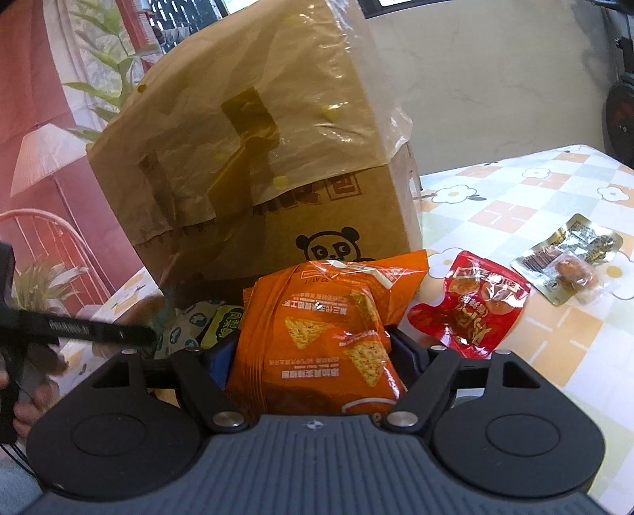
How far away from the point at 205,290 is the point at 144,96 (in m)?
0.192

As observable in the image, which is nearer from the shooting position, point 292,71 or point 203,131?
point 292,71

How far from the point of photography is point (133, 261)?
618mm

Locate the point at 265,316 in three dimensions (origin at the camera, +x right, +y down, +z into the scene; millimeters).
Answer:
(-20, 21, 115)

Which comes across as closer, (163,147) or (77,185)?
(163,147)

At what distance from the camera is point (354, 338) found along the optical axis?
105mm

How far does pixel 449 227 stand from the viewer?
262 mm

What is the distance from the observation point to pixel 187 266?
269mm

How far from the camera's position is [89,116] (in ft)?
1.623

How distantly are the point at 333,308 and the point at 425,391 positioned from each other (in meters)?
0.054

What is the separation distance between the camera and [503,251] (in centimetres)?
20.0

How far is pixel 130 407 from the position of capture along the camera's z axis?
0.052 metres

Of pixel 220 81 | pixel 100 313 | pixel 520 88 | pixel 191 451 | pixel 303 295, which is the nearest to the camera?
pixel 191 451

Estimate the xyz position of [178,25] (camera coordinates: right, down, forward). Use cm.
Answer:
(-80.4, -138.7, 116.5)

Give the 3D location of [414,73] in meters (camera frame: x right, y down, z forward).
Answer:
(0.455, -0.871, 1.097)

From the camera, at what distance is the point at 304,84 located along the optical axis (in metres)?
0.140

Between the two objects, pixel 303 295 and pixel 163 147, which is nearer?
pixel 303 295

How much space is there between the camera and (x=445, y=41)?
0.963 metres

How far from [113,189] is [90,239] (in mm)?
396

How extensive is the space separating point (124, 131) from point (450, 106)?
137.9 centimetres

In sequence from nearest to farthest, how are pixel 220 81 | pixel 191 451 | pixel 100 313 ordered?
1. pixel 191 451
2. pixel 220 81
3. pixel 100 313

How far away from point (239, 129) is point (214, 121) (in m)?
0.020

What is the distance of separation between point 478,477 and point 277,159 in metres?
0.176
